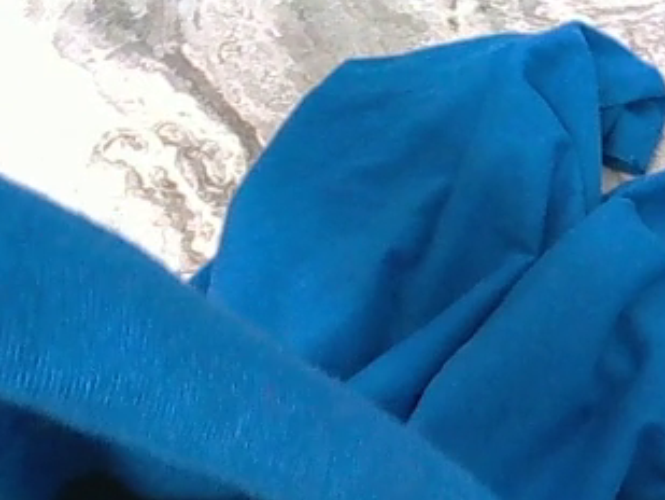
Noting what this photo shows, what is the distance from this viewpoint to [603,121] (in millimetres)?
362

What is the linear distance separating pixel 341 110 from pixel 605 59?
116 mm

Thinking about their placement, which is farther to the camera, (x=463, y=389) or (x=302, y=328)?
(x=302, y=328)

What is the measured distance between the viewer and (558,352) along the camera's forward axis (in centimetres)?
28.9

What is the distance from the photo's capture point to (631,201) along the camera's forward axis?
318mm

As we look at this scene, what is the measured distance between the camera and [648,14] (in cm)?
42.7

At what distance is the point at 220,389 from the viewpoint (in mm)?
89

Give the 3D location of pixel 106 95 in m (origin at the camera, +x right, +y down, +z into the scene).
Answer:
(-0.115, -0.077, 0.453)

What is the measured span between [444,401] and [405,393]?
16 millimetres

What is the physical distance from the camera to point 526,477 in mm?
281

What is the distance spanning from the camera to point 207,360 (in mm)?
89

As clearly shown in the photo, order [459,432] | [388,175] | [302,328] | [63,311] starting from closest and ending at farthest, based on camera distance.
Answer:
[63,311], [459,432], [302,328], [388,175]

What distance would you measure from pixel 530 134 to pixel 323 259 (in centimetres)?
9.3

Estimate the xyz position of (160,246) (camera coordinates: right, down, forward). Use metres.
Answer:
(-0.077, 0.000, 0.390)

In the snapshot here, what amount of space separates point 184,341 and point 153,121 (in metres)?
0.36

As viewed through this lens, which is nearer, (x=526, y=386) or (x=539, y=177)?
(x=526, y=386)

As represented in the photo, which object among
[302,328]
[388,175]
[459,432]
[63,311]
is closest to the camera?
[63,311]

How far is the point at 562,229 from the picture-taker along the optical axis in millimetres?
320

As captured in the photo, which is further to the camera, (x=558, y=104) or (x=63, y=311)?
(x=558, y=104)

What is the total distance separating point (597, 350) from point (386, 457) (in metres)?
0.21

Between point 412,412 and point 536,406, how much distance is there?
0.144 feet

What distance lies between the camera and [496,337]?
29.1cm

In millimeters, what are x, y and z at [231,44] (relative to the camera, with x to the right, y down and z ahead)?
(-52, -106, 460)
